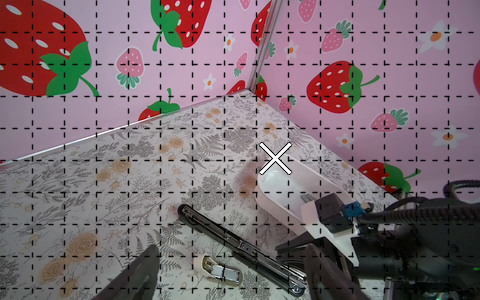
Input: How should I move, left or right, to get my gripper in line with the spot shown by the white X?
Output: Right
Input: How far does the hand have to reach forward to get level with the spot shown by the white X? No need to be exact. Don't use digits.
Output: Thirty-five centimetres
